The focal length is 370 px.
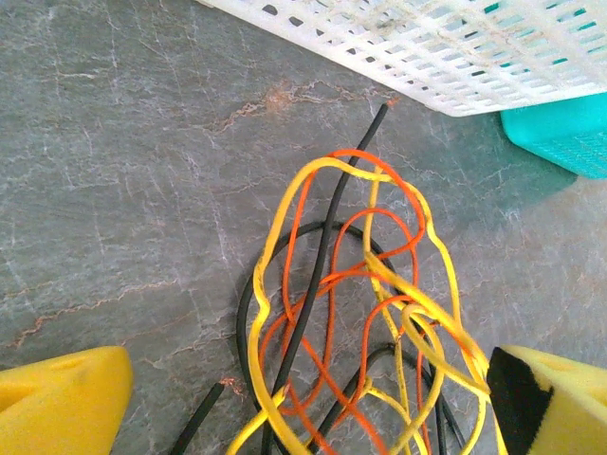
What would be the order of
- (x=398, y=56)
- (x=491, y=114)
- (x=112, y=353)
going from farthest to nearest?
(x=491, y=114) → (x=398, y=56) → (x=112, y=353)

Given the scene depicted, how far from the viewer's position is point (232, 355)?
0.396ft

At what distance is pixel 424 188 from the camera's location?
21.0 cm

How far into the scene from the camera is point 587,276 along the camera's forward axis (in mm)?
343

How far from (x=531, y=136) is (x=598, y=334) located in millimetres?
195

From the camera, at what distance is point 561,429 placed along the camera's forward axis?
0.224 feet

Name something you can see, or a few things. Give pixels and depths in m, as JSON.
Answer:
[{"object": "white basket", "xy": [455, 47], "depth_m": 0.146}, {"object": "table", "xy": [114, 142], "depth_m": 0.113}]

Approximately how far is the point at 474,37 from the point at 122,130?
128 mm

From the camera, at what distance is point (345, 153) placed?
16.5 centimetres

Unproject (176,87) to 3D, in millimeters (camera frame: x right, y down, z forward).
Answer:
(-43, -49, 129)

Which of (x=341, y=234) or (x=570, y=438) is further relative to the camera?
(x=341, y=234)

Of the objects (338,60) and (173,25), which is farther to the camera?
(338,60)

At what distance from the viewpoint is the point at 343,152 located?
16.5cm

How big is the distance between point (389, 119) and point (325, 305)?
112 millimetres

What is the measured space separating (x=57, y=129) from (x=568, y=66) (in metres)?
0.19

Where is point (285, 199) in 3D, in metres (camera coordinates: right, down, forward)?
(-0.005, -0.011, 0.140)

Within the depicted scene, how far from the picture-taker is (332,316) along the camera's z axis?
148 millimetres

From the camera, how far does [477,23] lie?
0.419 feet
